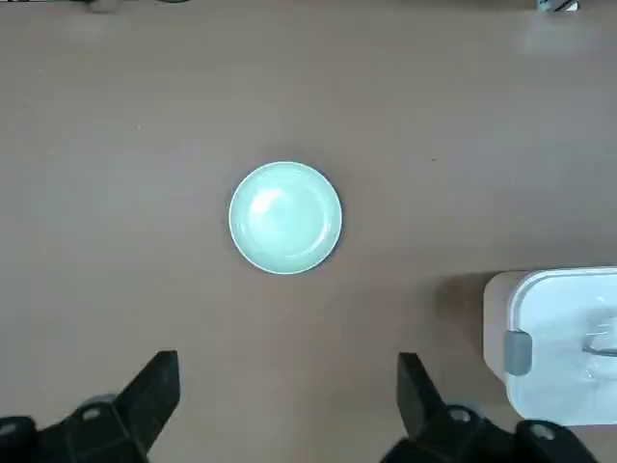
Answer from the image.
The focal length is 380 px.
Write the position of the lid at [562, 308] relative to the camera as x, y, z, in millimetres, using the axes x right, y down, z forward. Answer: 375, 106, 551
